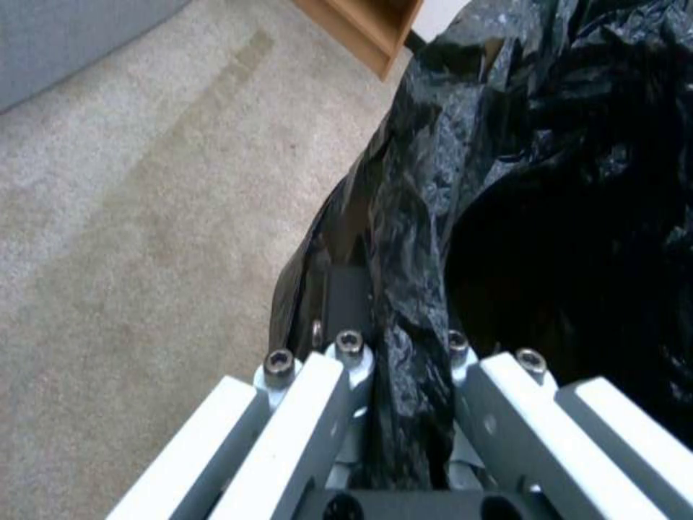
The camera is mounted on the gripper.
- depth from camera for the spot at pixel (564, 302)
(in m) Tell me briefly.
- Estimated at 0.221 m.
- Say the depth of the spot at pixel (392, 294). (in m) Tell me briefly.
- It's roughly 0.088 m from the lens.
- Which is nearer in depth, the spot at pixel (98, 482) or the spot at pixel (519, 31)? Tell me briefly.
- It looks like the spot at pixel (519, 31) is nearer.
